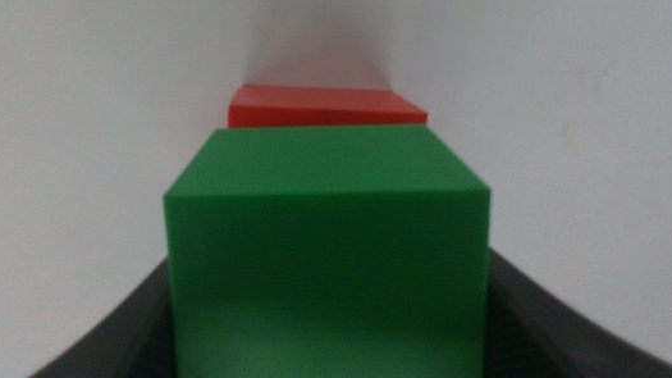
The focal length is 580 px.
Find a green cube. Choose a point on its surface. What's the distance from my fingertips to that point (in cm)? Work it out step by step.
Where the fingertips would meet: pixel (325, 289), depth ≈ 11.9 cm
Green cube: pixel (328, 218), depth ≈ 9.7 cm
Forward = object depth - fingertip depth = 9.7 - 11.9 = -2.2 cm
Right of the fingertips ≈ 0.0 cm
Down from the fingertips ≈ -1.7 cm
Total distance = sqrt(forward^2 + right^2 + down^2) = sqrt((-2.2)^2 + 0.0^2 + (-1.7)^2) = 2.8 cm
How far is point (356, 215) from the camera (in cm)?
9.7
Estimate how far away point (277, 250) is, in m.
0.098
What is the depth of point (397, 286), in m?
0.100
